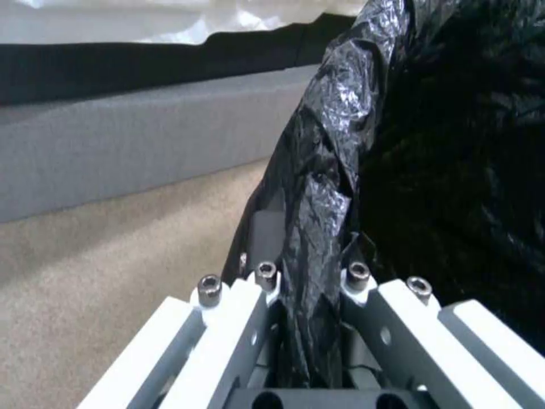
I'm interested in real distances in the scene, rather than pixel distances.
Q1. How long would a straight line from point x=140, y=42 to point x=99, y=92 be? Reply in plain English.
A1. The vector from point x=140, y=42 to point x=99, y=92 has a length of 8.4 centimetres.

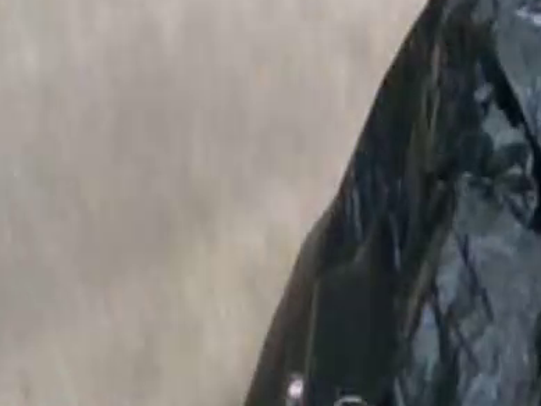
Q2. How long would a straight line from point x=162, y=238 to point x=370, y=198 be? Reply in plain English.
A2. The vector from point x=162, y=238 to point x=370, y=198 has a length of 24.9 centimetres.

